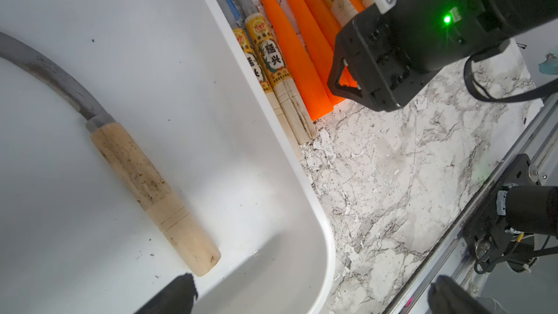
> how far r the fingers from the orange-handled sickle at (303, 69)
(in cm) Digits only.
20.5
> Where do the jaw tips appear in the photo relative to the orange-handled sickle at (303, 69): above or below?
below
